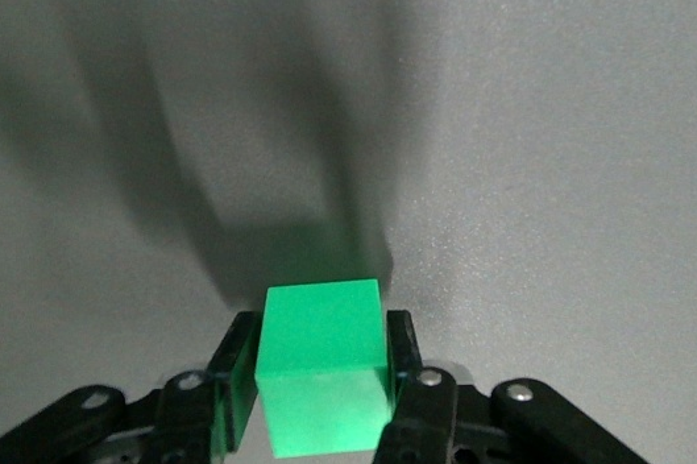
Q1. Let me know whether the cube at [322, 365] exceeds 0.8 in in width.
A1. Yes.

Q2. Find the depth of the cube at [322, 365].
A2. 5.2 in.

